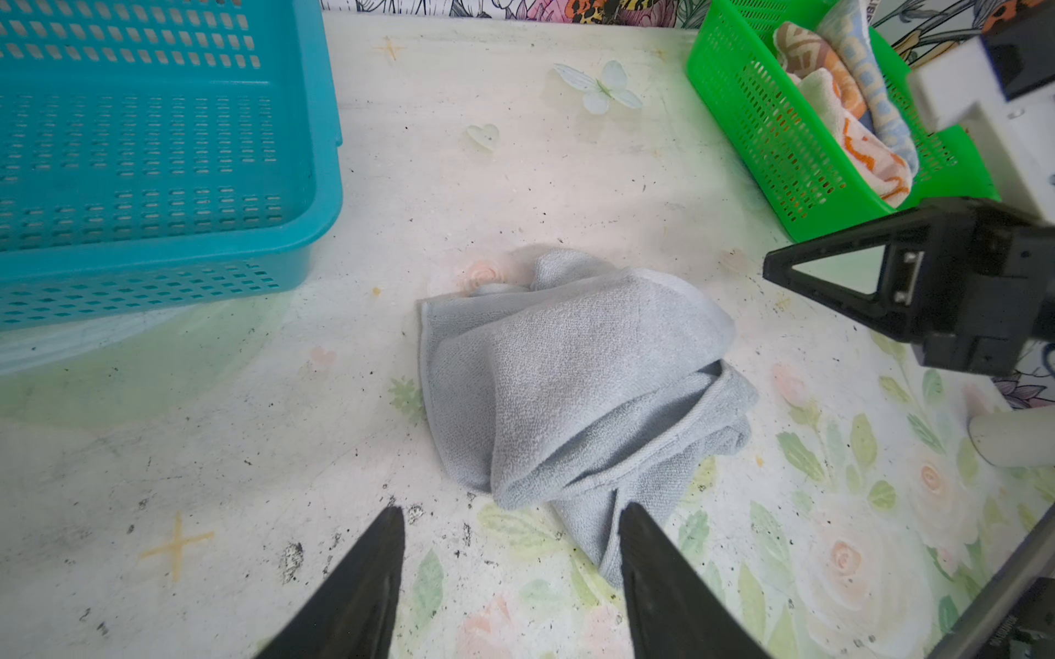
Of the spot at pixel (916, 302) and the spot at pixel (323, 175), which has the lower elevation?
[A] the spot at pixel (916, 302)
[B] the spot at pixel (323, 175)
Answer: B
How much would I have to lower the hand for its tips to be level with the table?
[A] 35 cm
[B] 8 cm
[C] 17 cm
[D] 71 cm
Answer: C
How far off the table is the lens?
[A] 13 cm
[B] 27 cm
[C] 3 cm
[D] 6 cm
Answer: B
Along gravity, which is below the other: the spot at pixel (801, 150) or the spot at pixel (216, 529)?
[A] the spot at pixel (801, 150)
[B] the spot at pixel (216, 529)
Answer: B
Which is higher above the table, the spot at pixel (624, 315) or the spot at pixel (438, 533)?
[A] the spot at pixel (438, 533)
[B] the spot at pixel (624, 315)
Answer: B
